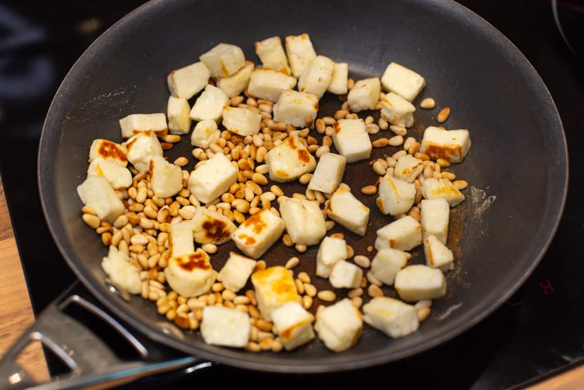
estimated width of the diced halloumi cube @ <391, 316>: 1.7cm
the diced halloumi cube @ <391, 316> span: 2.7cm
